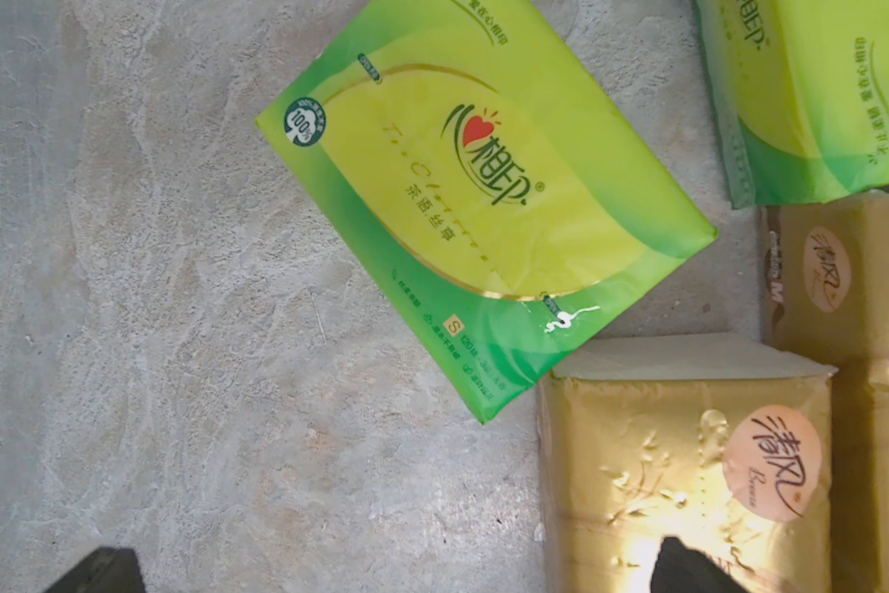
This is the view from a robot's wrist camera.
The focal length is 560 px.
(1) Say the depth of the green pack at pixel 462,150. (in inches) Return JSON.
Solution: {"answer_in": 7.1}
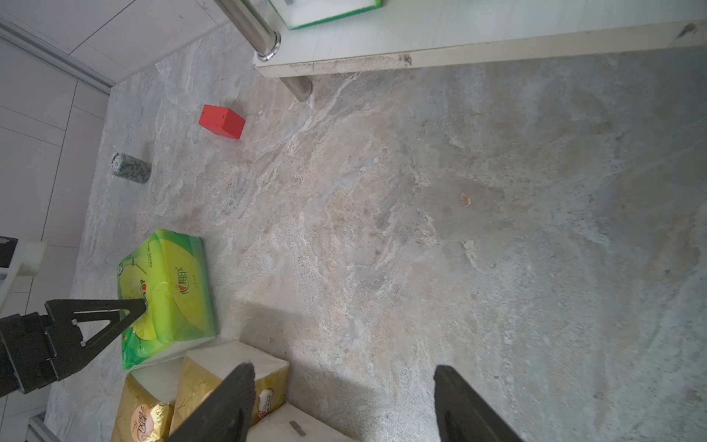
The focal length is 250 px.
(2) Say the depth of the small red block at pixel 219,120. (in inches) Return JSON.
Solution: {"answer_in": 13.6}
